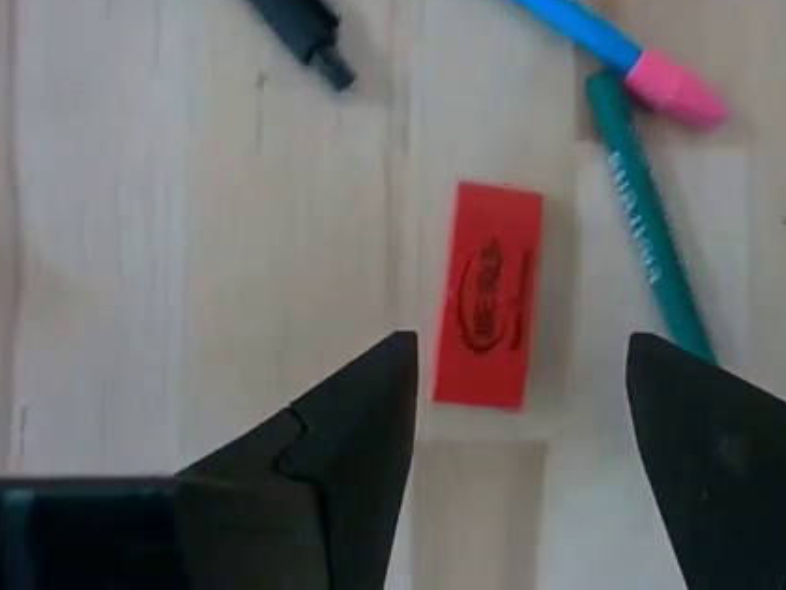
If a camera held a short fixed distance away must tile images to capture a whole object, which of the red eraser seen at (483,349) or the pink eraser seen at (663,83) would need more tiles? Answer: the red eraser
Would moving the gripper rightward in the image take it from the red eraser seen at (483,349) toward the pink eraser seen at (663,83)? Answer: yes
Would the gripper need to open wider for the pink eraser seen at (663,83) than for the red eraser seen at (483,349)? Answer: no
